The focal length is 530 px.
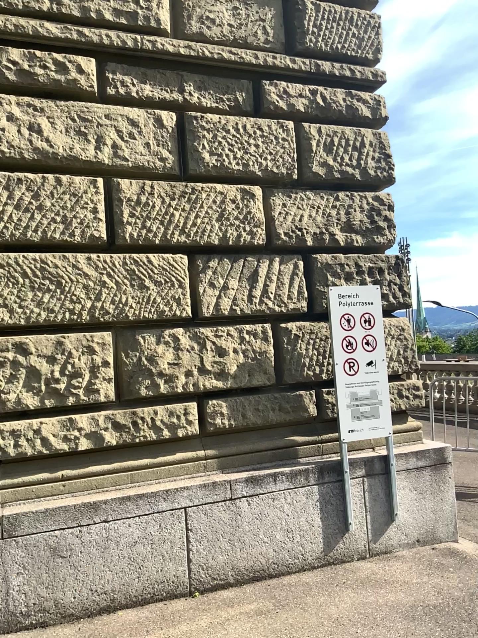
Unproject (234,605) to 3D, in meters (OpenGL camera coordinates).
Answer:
(-0.02, -1.71, -3.09)

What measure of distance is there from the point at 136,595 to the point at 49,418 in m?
1.17

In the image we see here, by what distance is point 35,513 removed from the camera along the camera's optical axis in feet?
9.94

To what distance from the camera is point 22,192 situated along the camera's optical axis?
3.31 m

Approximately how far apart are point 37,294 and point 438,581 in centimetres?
307

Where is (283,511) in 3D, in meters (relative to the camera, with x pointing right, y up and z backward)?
(0.31, -1.33, -3.56)

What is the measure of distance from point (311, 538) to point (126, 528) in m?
1.24

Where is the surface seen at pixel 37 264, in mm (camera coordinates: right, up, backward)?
(-1238, 295, -3279)

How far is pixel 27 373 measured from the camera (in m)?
3.19

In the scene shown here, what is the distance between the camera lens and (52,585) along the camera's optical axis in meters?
3.02

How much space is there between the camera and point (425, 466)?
157 inches

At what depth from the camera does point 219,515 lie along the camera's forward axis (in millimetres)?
3402

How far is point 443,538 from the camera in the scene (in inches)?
156

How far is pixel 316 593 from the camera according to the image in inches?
126

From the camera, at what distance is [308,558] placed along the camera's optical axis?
3.55 metres
